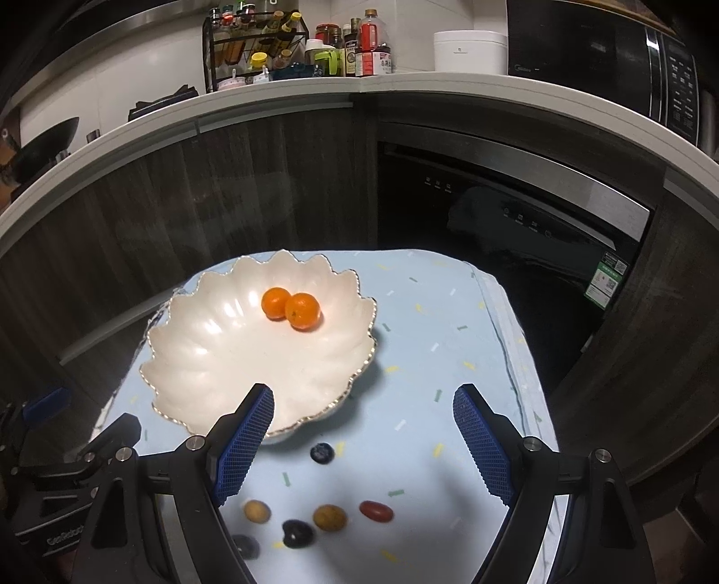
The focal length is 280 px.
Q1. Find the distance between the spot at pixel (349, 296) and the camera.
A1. Approx. 34.6cm.

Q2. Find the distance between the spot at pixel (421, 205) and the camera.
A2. Approx. 58.0cm.

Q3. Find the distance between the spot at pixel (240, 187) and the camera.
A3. Approx. 51.2cm.

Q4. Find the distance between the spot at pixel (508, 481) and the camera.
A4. Approx. 6.1cm.

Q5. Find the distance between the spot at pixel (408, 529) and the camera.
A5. Approx. 18.3cm.

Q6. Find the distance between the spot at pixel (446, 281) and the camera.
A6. Approx. 42.8cm.

